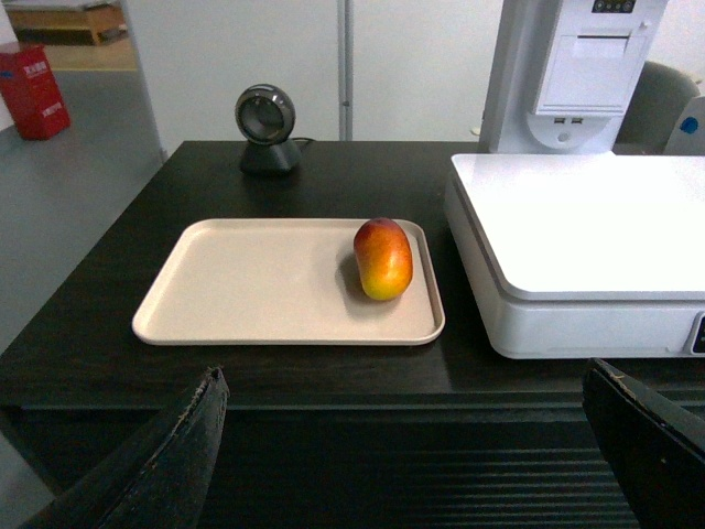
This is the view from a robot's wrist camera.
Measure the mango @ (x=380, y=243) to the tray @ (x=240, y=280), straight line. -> Estimated: 16.2 cm.
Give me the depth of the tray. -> 48.8 cm or so.
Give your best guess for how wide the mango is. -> Maybe 5.8 cm.
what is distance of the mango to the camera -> Around 45.2 cm.
